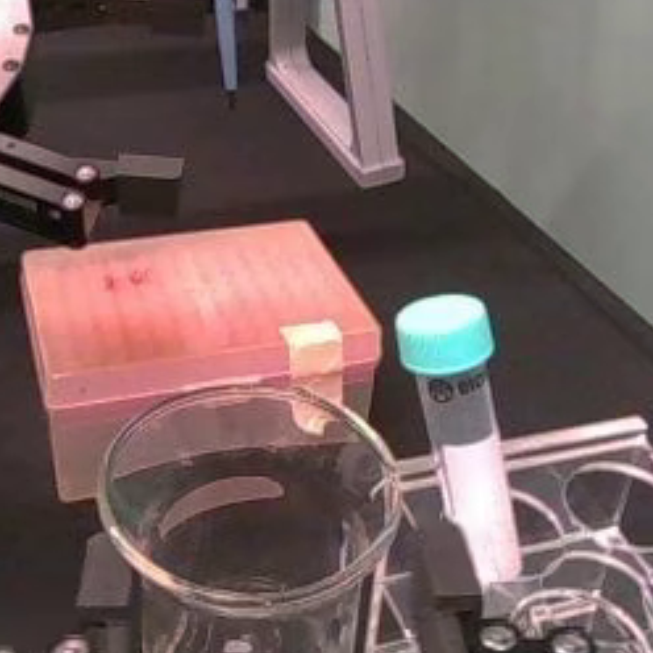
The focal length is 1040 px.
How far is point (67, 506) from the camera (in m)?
0.350
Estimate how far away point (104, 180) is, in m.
0.283
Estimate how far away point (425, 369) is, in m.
0.237
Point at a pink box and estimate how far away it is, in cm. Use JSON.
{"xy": [140, 319], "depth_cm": 36.0}
